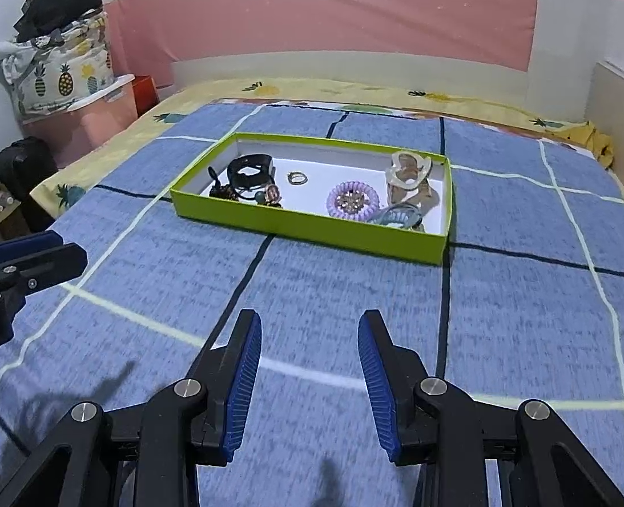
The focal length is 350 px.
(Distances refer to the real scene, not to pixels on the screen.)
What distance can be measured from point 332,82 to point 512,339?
57.74 inches

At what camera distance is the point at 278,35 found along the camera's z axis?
4.465 ft

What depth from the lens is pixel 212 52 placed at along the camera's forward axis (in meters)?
1.495

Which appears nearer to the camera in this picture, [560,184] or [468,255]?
[468,255]

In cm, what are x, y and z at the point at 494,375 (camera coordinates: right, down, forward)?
(12.8, 8.7, 21.3)

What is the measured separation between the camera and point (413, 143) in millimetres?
458

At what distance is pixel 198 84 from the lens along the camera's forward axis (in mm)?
1619

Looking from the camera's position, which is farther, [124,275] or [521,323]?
[124,275]

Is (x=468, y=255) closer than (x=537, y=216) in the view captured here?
Yes

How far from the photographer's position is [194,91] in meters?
1.542

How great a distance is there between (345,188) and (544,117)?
4.467 feet

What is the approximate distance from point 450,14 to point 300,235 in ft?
4.306

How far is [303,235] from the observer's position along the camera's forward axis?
1.047 feet

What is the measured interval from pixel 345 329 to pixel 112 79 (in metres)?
1.635

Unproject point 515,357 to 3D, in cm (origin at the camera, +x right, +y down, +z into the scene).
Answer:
(15.0, 7.9, 22.1)

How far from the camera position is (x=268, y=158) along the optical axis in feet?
1.346

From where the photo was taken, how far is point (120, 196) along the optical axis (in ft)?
1.320

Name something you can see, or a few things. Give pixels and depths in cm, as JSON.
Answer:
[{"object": "black bag", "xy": [24, 169], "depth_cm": 109.9}, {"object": "lime-green tray", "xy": [310, 226], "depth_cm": 31.0}, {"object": "pineapple bag", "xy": [62, 73], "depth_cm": 99.5}]
